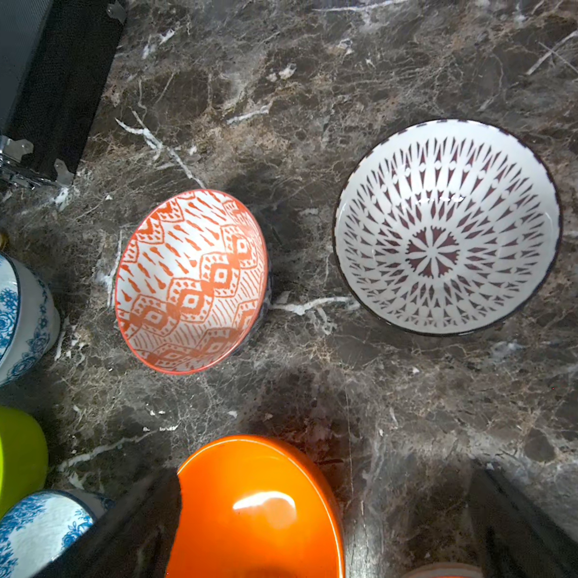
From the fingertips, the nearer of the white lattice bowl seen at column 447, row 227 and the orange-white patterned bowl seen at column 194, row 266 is the white lattice bowl.
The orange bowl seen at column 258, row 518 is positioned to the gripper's left.
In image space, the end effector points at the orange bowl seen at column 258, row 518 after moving down.
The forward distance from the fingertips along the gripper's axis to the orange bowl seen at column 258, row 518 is 0.069 metres.
